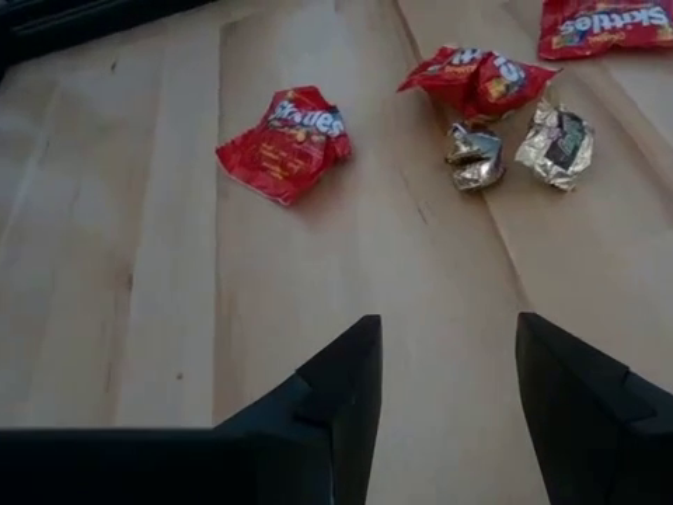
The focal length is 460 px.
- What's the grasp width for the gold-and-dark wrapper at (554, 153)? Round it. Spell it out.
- Three centimetres
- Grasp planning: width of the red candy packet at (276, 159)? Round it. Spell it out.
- Six centimetres
